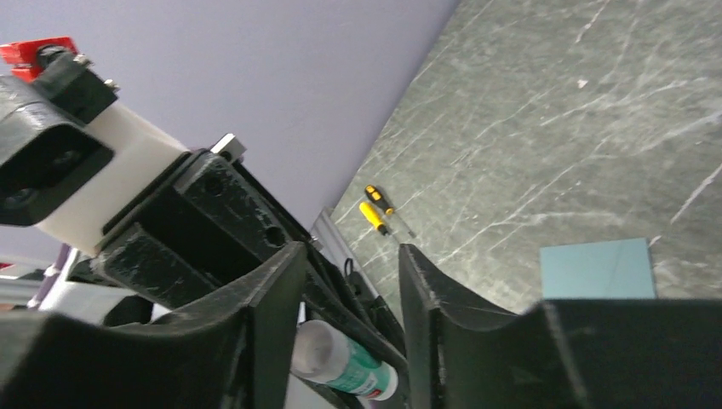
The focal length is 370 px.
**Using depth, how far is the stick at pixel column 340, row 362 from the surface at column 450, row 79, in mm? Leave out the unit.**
614

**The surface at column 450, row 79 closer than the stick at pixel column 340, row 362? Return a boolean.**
False

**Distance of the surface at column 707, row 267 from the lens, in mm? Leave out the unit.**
339

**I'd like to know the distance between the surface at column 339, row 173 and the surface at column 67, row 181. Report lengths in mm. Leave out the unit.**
676

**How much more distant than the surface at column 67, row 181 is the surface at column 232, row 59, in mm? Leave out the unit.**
468

